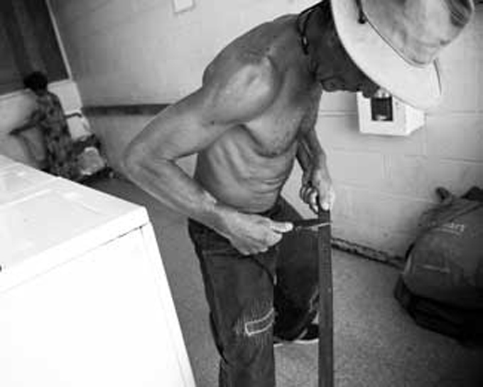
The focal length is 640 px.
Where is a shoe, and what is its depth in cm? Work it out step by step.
Pixel: (301, 338)
Edge pixels: (273, 344), (318, 332)
Size in pixels = √((318 - 273)² + (344 - 332)²) = 47 px
Physical size ≈ 18.5 cm
Depth = focal length × physical size / size in pixels = 640 × 18.5 / 47 = 251.9 cm
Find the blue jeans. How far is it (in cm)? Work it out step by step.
Pixel: (256, 297)
Edge pixels: (242, 385), (280, 198)
Size in pixels = √((280 - 242)² + (385 - 198)²) = 191 px
Physical size ≈ 61.4 cm
Depth = focal length × physical size / size in pixels = 640 × 61.4 / 191 = 205.7 cm
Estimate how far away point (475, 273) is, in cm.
231.0
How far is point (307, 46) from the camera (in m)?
1.747
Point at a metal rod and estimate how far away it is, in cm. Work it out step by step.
Pixel: (325, 304)
Edge pixels: (324, 211), (327, 386)
Size in pixels = √((327 - 324)² + (386 - 211)²) = 175 px
Physical size ≈ 54.0 cm
Depth = focal length × physical size / size in pixels = 640 × 54.0 / 175 = 197.5 cm
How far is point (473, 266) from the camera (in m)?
2.317
